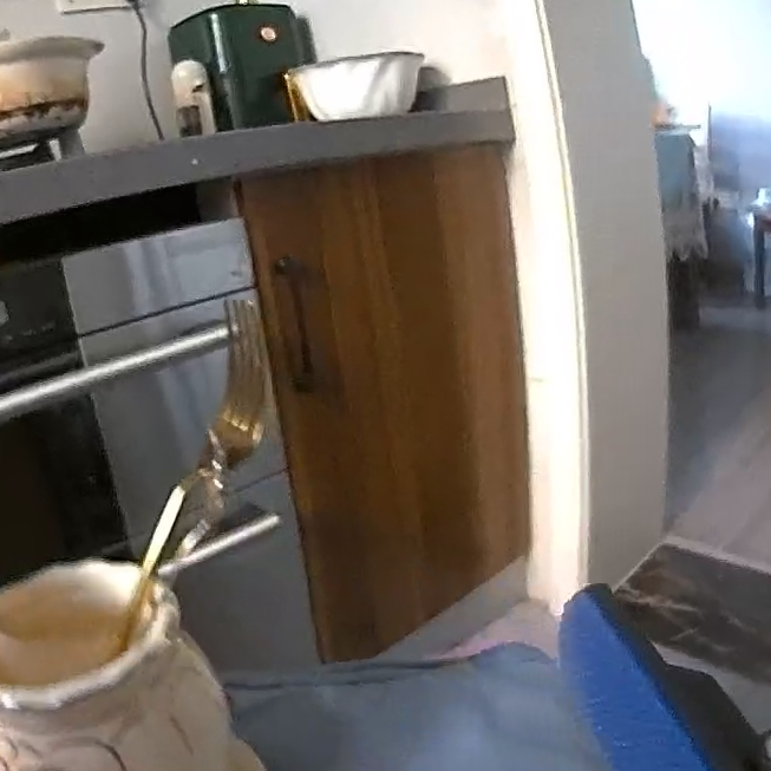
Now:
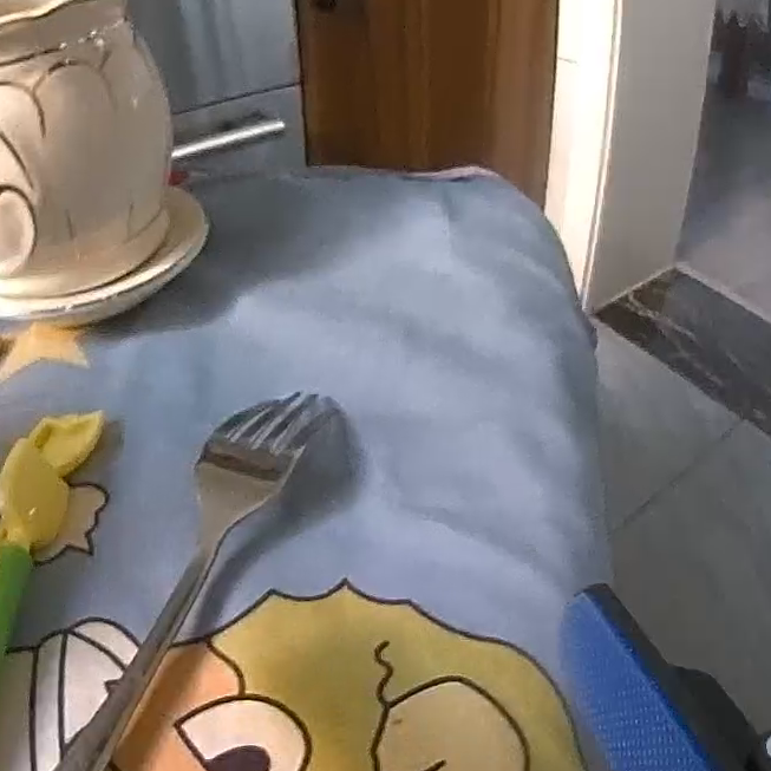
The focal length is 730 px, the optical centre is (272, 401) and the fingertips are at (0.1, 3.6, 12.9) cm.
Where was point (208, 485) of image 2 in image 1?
out of view
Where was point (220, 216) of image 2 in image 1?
[272, 751]
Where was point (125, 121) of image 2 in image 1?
[197, 750]
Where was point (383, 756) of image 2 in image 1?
out of view
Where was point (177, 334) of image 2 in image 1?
out of view
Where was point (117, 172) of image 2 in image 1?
out of view
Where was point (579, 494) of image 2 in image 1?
out of view
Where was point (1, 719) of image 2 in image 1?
out of view
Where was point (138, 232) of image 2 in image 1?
out of view
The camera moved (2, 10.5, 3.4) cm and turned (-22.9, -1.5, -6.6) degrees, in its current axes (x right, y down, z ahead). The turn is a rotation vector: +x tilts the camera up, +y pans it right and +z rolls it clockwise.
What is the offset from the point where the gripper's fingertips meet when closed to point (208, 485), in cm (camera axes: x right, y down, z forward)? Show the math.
In image 1: out of view, so can't triangulate
Estimated depth ≈ 18.3 cm
Right of the camera = (x - centre x) · depth / focal length = (208 - 272) · 18.3 / 730 = -1.6 cm
Down from the camera = (y - centre y) · depth / focal length = (485 - 401) · 18.3 / 730 = 2.1 cm
From the fingertips = (right, down, depth) - fingertips = (-1.6, 2.1, 18.3) - (0.1, 3.6, 12.9) = (-1.7, -1.5, 5.4) cm
Is that point where the fingertips would close? no
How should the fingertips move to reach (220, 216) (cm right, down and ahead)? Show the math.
In image 1: (272, 751)
Lens distortion: too large to triangulate
Estimated depth ≈ 30.6 cm
Right of the camera ≈ -2.3 cm
Down from the camera ≈ -7.9 cm
From the fingertips = (right, down, depth) - fingertips = (-2.3, -7.9, 30.6) - (0.1, 3.6, 12.9) = (-2.4, -11.5, 17.7) cm
Is that point where the fingertips would close? no
